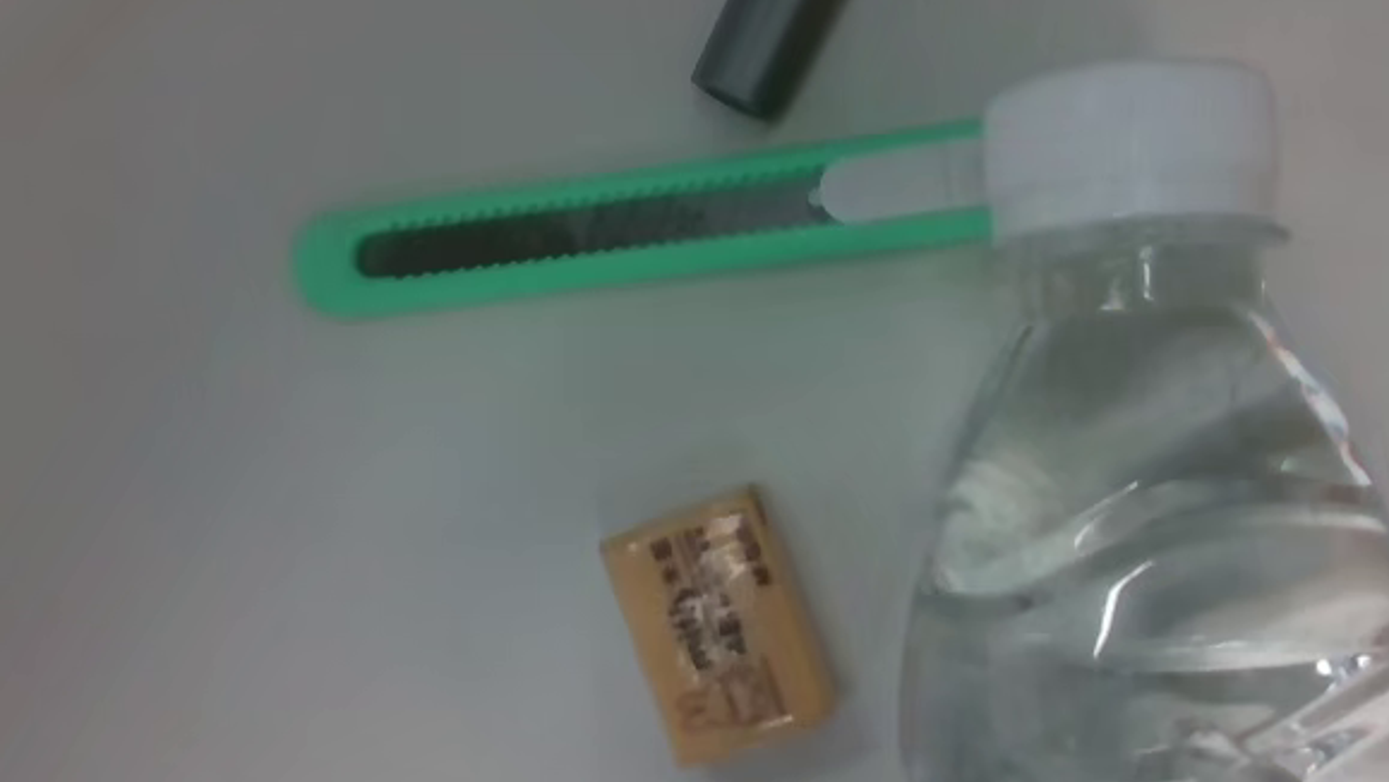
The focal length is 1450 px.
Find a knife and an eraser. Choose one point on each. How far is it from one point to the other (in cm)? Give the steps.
Knife: at (639, 226), depth: about 19.9 cm
Eraser: at (723, 622), depth: about 18.8 cm
Gap across the image: about 5.4 cm
Depth gap = 19.9 - 18.8 = 1.1 cm
Straight-line distance = sqrt(gap across the image^2 + depth gap^2) = sqrt(5.4^2 + 1.1^2) = 5.5 cm
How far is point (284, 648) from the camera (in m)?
0.206
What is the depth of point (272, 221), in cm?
21.0
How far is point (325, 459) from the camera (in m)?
0.207
